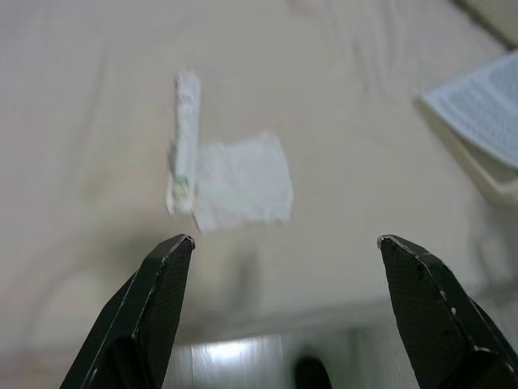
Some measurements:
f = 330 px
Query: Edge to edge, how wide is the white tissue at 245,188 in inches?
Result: 3.5 in
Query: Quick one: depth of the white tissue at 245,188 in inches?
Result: 12.1 in
